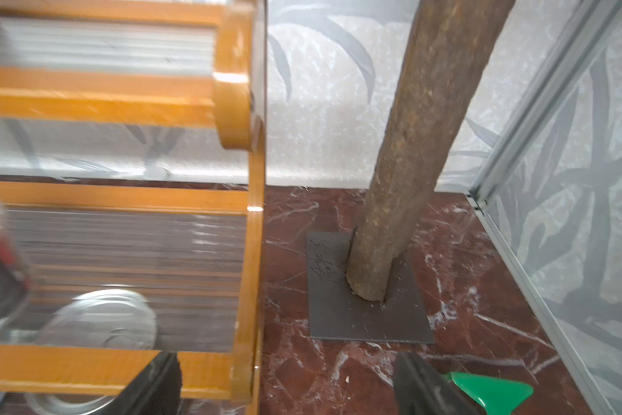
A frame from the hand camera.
Tell me whether the dark base plate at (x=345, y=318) is left or right of the end effector. Tell me briefly. -> Confirmed: right.
Camera distance of the dark base plate? Tell me briefly. -> Estimated at 13.7in.
